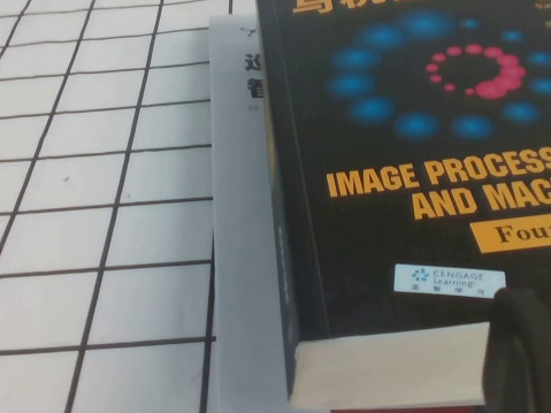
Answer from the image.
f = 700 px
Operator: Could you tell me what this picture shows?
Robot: A black image processing textbook lies on top of a pale grey item with dark printed characters, on a white surface with a grid of black lines, with part of a dark object at the right edge.
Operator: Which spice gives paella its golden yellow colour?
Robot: Saffron
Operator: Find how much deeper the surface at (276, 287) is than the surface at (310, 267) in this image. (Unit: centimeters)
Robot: 6.9 cm
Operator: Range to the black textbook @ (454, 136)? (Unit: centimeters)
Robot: 24.4 cm
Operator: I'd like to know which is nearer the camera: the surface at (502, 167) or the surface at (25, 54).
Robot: the surface at (502, 167)
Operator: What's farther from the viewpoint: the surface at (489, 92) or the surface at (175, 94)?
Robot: the surface at (175, 94)
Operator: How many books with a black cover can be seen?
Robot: Just one
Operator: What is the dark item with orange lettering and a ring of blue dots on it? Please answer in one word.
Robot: Book
